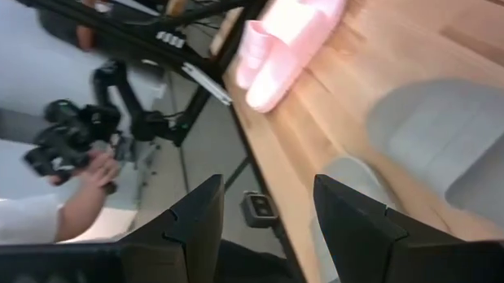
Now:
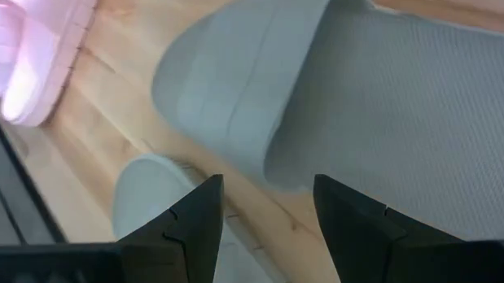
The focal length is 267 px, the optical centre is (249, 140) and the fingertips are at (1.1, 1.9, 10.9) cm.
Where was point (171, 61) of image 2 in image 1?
[388, 107]
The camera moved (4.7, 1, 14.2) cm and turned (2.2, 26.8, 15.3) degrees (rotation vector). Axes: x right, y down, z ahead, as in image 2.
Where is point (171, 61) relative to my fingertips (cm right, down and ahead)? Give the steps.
Match in image 1: (388, 107)
Lens distortion: small
With the camera's turn undone = (388, 107) rotated by (-2.2, -26.8, -15.3) degrees = (243, 104)
Shift in x = 243 - 171 = 72 px
Pixels from centre = 243 - 249 = -6 px
Depth = (focal length * move right - pixels from centre * move ahead) / shift = (267 * 4.7 - (-6) * 14.2) / 72 = (1254.9 - (-85.2)) / 72 = 1340.1 / 72 = 18.6 cm
Right of the camera = (x - centre x) * depth / focal length = (171 - 249) * 18.6 / 267 = -5.4 cm
Down from the camera = (y - centre y) * depth / focal length = (61 - 140) * 18.6 / 267 = -5.5 cm
From the fingertips = (right, down, depth) - fingertips = (-5.4, -5.5, 18.6) - (1.1, 1.9, 10.9) = (-6.5, -7.4, 7.7) cm
Would closing now pinch that exact spot? no
